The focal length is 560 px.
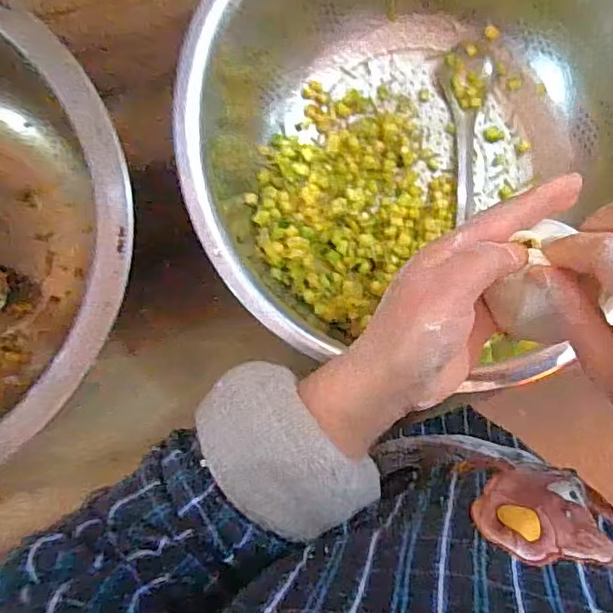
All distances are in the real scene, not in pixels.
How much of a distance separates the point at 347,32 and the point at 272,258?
21.2 centimetres

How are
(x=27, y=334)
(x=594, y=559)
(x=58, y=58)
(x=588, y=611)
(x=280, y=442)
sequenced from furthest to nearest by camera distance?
(x=27, y=334)
(x=58, y=58)
(x=280, y=442)
(x=594, y=559)
(x=588, y=611)

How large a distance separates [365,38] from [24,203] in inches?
12.86

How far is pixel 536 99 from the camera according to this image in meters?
0.47

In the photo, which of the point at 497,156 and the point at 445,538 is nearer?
the point at 445,538

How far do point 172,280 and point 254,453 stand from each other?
1.045 ft

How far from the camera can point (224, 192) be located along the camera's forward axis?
447 millimetres

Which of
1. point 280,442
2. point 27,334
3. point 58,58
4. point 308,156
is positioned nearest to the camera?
point 280,442

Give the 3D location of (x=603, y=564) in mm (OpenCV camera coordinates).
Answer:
(122, 105, 213)

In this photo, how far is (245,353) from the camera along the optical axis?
1.870ft

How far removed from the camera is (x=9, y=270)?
0.54 metres

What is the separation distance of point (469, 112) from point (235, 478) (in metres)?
0.37

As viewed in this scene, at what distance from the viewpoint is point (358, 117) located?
49.0 cm

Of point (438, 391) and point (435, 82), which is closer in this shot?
point (438, 391)

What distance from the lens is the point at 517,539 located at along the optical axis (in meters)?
0.22

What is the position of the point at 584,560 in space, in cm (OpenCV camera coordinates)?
(11.3, 10.3, 21.2)

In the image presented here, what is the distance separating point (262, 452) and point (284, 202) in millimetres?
235

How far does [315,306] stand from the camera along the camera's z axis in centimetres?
42.6

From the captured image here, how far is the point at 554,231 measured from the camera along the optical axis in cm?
27.4

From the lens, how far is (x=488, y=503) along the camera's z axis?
247 mm

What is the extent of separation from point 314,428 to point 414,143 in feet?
1.02

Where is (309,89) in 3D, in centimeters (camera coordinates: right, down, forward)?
(0.7, -18.4, 48.1)

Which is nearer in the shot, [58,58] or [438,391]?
[438,391]
